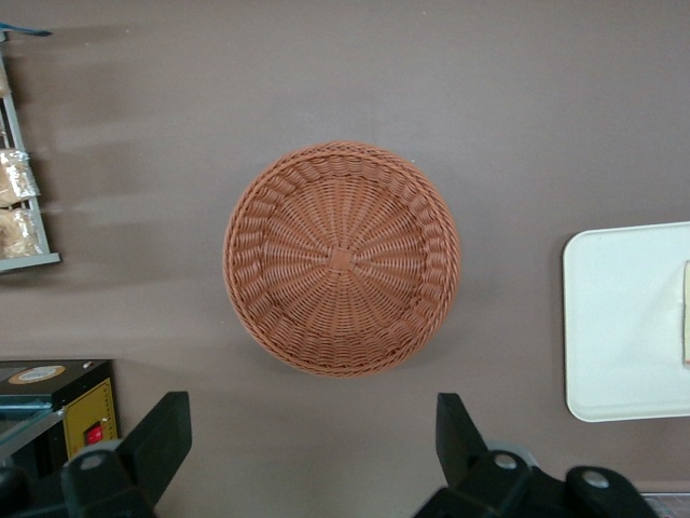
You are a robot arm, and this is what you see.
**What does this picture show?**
A round reddish-brown wicker basket sits on a plain grey surface, with a white tray, a rack of clear-wrapped items and dark gripper parts around the edges.

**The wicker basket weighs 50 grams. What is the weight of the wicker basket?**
50 grams

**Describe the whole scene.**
A round woven basket lies empty near the middle of a grey surface. A white tray is partly in view on the right, and part of a rack holding items in clear wrapping is on the left. Black gripper parts reach in from the bottom, near a black and yellow object in the lower left.

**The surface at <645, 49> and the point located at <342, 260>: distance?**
45.6 centimeters

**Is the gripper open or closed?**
The gripper is open.

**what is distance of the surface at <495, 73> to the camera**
52.5 centimeters

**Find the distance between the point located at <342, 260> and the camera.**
55.6 centimeters

